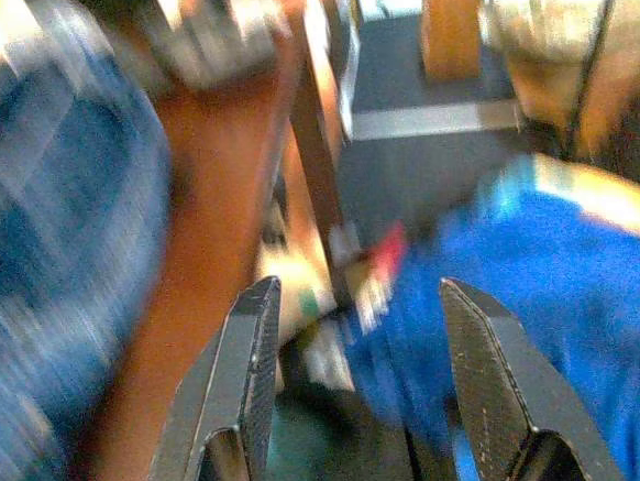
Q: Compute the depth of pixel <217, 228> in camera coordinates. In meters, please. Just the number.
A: 0.297
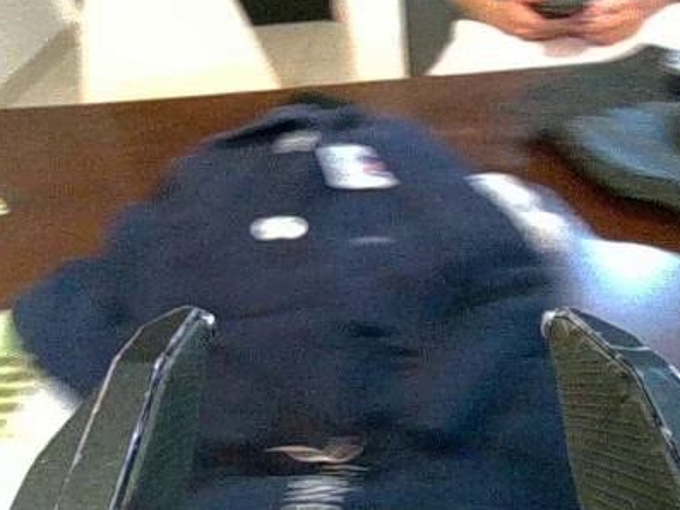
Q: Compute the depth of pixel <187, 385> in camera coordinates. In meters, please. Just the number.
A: 0.096
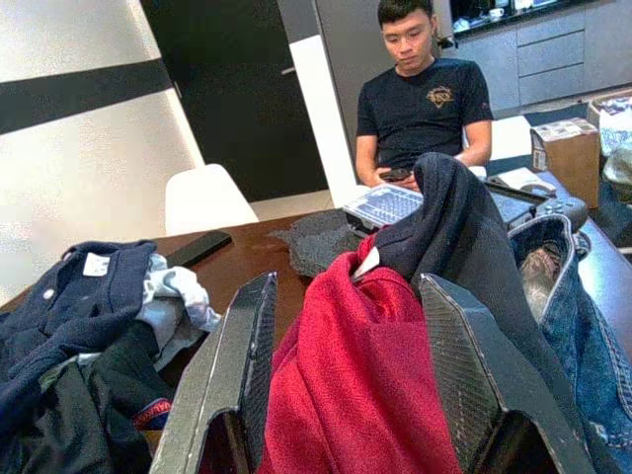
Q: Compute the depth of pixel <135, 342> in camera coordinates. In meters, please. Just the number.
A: 0.396
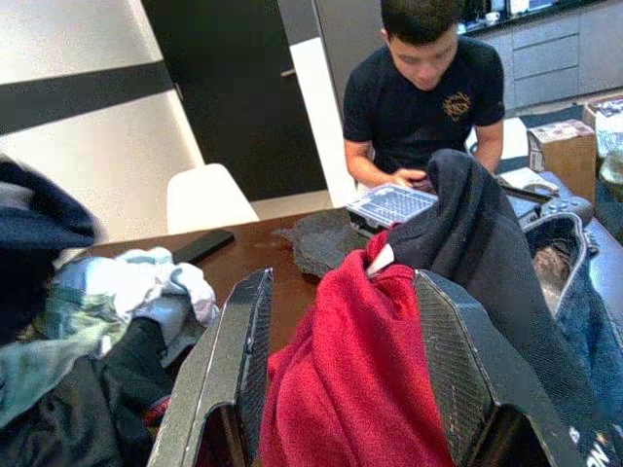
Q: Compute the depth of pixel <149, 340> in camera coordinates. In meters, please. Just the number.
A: 0.401
